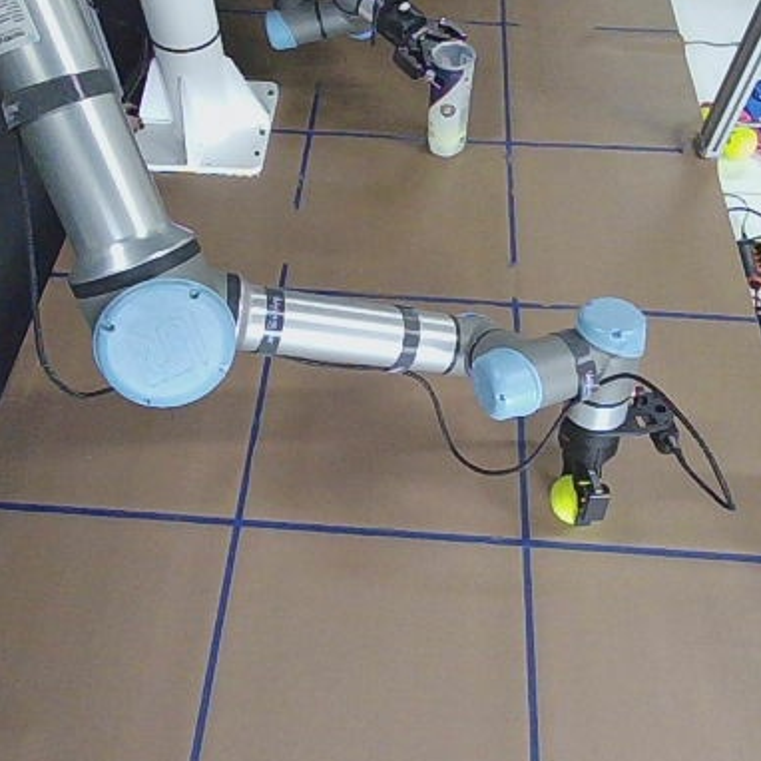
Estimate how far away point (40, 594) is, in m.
0.965
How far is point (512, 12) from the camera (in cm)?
172.1
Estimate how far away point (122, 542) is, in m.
1.006
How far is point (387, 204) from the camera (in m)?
1.371
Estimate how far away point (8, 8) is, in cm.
55.3
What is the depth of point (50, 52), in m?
0.568
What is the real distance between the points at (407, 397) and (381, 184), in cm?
46.2
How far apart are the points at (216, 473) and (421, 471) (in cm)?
29.7
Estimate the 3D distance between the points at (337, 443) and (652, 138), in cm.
89.9
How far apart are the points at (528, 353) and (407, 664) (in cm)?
43.3
